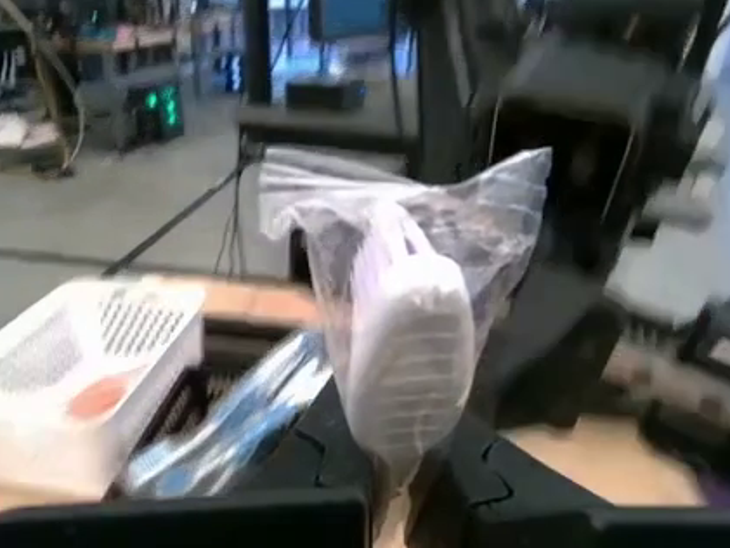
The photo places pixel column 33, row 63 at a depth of 384cm.
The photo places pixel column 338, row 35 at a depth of 84cm.
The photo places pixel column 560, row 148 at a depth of 19cm.
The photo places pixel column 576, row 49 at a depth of 20cm.
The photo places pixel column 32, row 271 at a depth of 257cm.
